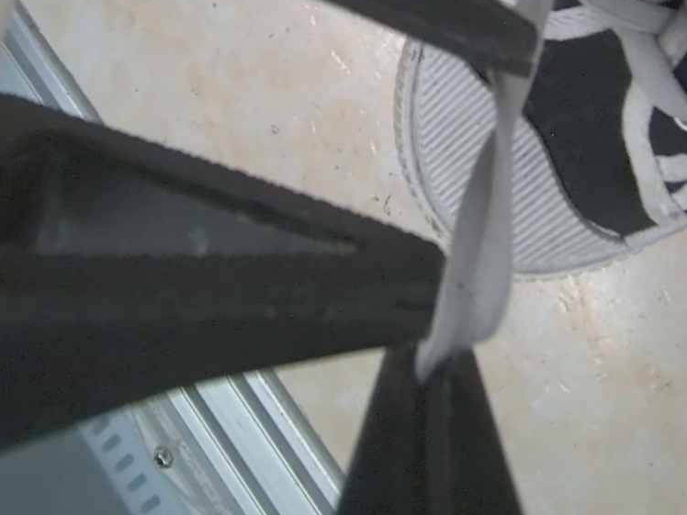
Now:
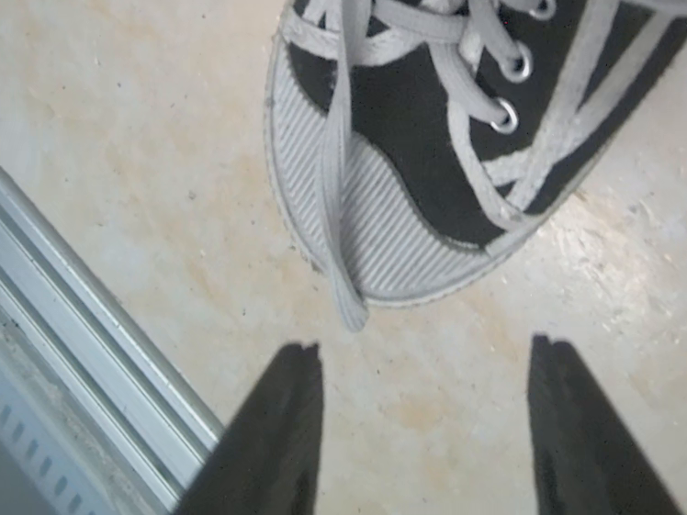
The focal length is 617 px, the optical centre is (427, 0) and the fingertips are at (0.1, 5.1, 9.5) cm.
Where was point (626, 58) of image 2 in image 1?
out of view
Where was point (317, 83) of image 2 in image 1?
[484, 46]
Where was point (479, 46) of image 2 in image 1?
out of view
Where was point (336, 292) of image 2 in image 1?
[460, 254]
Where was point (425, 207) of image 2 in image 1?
[572, 189]
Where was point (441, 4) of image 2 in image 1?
out of view
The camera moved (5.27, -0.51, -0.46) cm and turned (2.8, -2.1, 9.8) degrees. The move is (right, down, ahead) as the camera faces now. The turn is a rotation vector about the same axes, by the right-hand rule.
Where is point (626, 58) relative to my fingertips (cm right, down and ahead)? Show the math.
Match in image 1: out of view, so can't triangulate
Depth ≈ 12.3 cm
Right of the camera = (x − centre x) × depth ÷ focal length = (626 − 427) × 12.3 ÷ 617 = 4.0 cm
Down from the camera = (y − centre y) × depth ÷ focal length = (58 − 0) × 12.3 ÷ 617 = 1.2 cm
From the fingertips = (right, down, depth) − fingertips = (4.0, 1.2, 12.3) − (0.1, 5.1, 9.5) = (3.9, -3.9, 2.8) cm
If I closed now, would that point be between the fingertips? no
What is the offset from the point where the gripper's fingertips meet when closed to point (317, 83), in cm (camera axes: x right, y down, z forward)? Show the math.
Match in image 1: (484, 46)
Lens distortion: small
Corrected for the turn = (484, 46) rotated by (-2.8, 2.1, -9.8) degrees = (517, 64)
Parallax in x = 517 − 317 = 200 px
Pixels from centre = 517 − 427 = 90 px
Depth = (focal length × move right − pixels from centre × move ahead) ÷ parallax = (617 × 5.27 − 90 × (-0.46)) ÷ 200 = (3251.59 − (-41.4)) ÷ 200 = 3292.99 ÷ 200 = 16.5 cm
Right of the camera ≈ -2.9 cm
Down from the camera ≈ 2.0 cm
From the fingertips = (right, down, depth) − fingertips = (-2.9, 2.0, 16.5) − (0.1, 5.1, 9.5) = (-3.0, -3.1, 7.0) cm
If I closed now, would that point be between the fingertips? no
